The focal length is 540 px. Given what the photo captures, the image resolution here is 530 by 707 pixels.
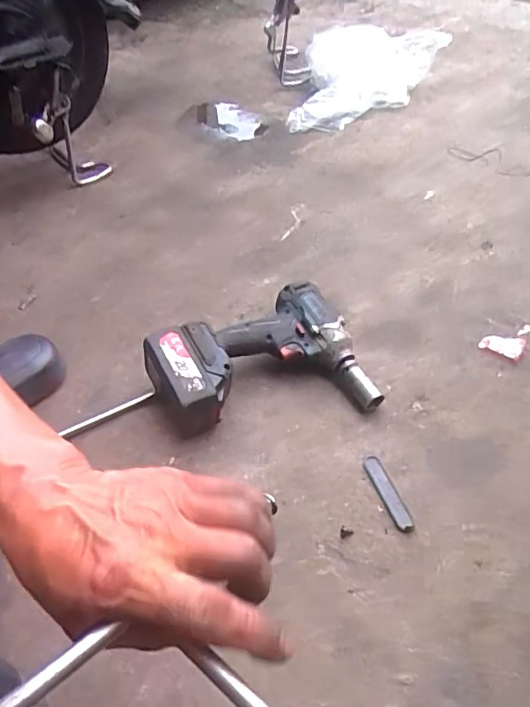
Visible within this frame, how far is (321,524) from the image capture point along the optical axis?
55.9 cm

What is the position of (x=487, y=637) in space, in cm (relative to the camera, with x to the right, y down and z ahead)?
(19.8, 25.3, 48.2)

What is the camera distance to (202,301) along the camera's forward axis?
83.9cm

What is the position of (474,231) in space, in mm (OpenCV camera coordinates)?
(351, -204, 906)

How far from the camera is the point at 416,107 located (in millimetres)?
1247

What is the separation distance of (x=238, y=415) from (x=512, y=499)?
320 millimetres

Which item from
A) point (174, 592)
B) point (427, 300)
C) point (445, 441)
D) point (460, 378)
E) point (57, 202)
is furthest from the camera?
point (57, 202)

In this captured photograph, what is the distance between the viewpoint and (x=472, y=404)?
0.661 meters

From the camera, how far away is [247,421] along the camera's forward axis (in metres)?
0.661

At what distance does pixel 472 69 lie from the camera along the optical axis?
137.4 cm

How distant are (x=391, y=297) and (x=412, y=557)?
0.405 m

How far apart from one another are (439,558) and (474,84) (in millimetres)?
1231

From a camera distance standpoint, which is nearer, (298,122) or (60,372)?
(60,372)

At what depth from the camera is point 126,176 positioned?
3.876ft

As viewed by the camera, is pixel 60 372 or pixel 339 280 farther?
pixel 339 280

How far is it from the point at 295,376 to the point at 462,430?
0.210 meters

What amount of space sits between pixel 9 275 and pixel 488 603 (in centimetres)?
79.4

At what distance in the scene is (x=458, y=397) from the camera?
0.667m

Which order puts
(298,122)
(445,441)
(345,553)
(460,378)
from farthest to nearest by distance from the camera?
(298,122)
(460,378)
(445,441)
(345,553)

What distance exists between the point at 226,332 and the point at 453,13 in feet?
4.862

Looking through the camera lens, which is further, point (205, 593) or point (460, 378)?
point (460, 378)

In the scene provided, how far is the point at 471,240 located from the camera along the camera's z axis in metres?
0.890

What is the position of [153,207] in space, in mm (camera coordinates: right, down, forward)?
(-209, -274, 1013)
